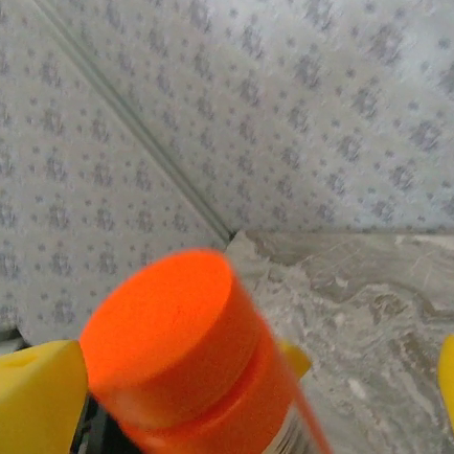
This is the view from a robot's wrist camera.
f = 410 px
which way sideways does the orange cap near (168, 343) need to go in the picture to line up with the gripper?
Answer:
right
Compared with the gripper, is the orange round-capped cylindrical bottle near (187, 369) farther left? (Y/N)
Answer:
Y
